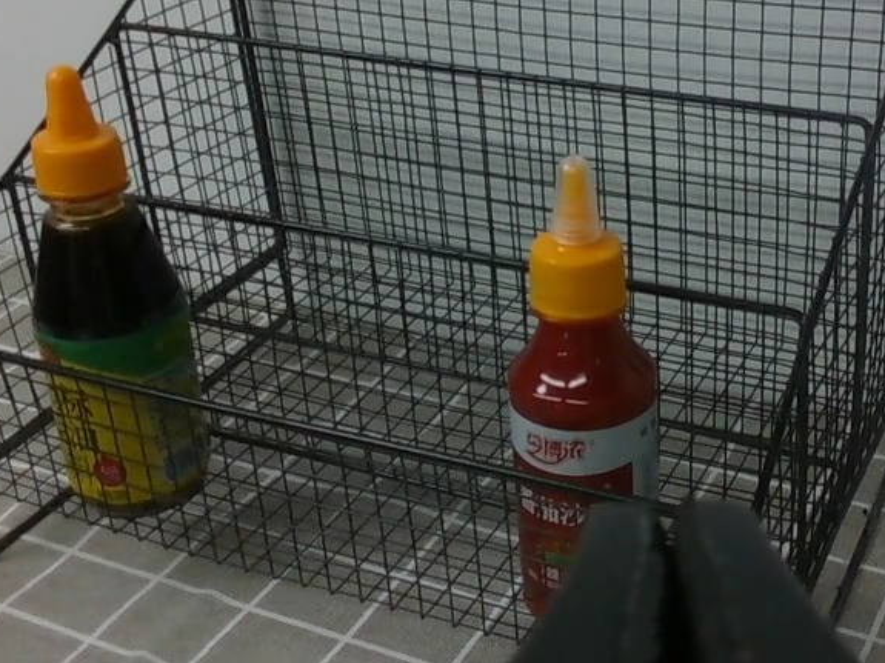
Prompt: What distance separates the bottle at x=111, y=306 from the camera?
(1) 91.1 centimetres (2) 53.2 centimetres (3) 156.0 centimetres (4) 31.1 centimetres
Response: (2) 53.2 centimetres

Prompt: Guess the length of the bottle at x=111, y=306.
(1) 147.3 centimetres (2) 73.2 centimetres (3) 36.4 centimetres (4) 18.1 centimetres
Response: (4) 18.1 centimetres

